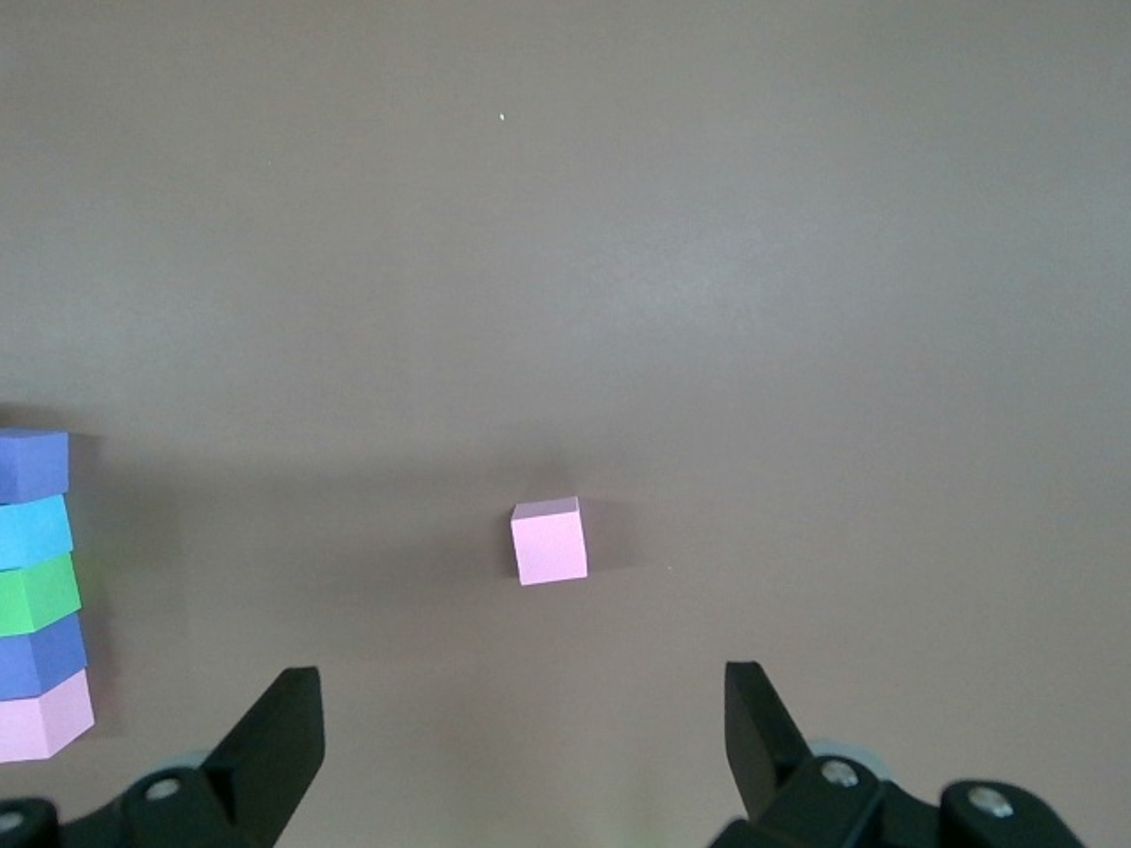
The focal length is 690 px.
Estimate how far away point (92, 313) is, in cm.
64.6
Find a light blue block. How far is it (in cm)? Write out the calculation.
Location: (32, 529)
Opposite edges: (27, 504), (37, 562)
Apparent size = sqrt((37 - 27)^2 + (562 - 504)^2) = 59 px
Actual size ≈ 5.5 cm
Distance = focal length * actual size / apparent size = 690 * 5.5 / 59 = 64.3 cm
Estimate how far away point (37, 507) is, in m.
0.64
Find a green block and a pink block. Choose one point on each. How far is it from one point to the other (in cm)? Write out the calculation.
Green block: at (41, 592), depth ≈ 63.2 cm
Pink block: at (548, 534), depth ≈ 60.3 cm
Difference across the image ≈ 47.8 cm
Depth difference = 63.2 - 60.3 = 2.9 cm
Total distance = sqrt(difference across the image^2 + depth difference^2) = sqrt(47.8^2 + 2.9^2) = 47.9 cm
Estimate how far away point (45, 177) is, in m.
0.63
